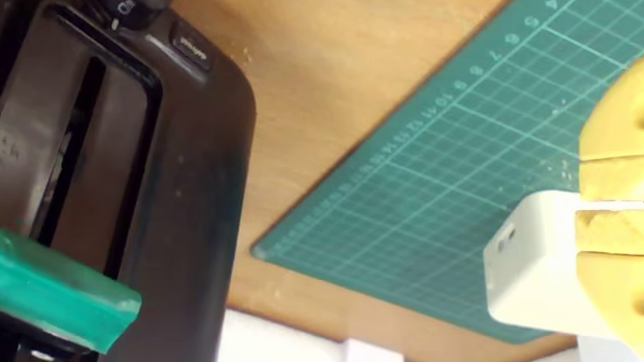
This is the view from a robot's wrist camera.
Compute the depth of pixel (467, 29) in camera coordinates. Use centimetres.

Pixel (467, 29) sits about 41.0 cm away.

Compute the depth of pixel (56, 43) in camera coordinates. Use centimetres.

Pixel (56, 43) sits about 28.6 cm away.

Compute the depth of pixel (398, 66) in camera coordinates. Use centimetres.

Pixel (398, 66) sits about 43.7 cm away.

Compute the depth of pixel (131, 181) in camera coordinates. Use centimetres.

Pixel (131, 181) sits about 29.5 cm away.

Compute the depth of pixel (79, 187) in camera coordinates. Use centimetres.

Pixel (79, 187) sits about 27.3 cm away.

Compute the depth of pixel (147, 62) in camera coordinates. Use centimetres.

Pixel (147, 62) sits about 32.3 cm away.

